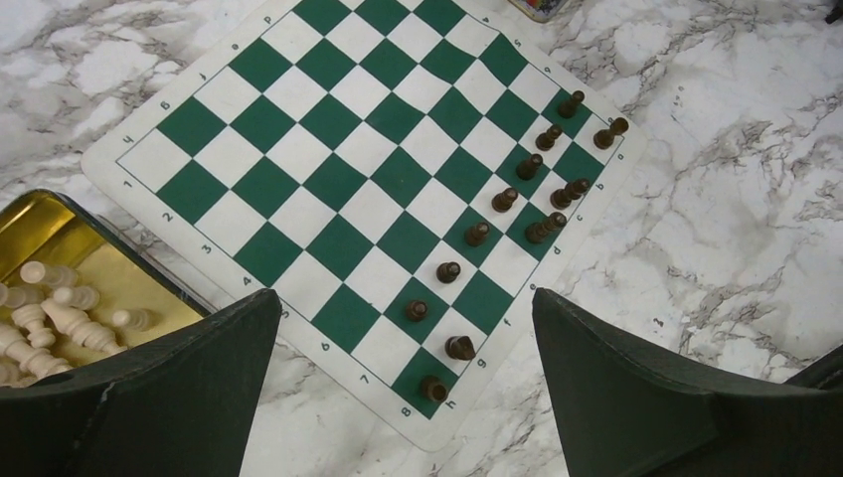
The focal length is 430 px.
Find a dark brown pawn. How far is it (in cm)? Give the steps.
Pixel: (604, 138)
Endpoints: (596, 146), (624, 119)
Apparent size = √((624 - 596)² + (146 - 119)²) = 39 px
Actual size ≈ 3.2 cm
Depth = focal length · actual size / apparent size = 430 · 3.2 / 39 = 35.3 cm
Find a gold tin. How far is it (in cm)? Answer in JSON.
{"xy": [54, 234], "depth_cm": 29.0}
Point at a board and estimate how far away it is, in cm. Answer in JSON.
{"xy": [311, 163], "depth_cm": 33.6}
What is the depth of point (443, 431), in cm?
30.7
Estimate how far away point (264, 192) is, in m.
0.33
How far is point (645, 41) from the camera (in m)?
0.42
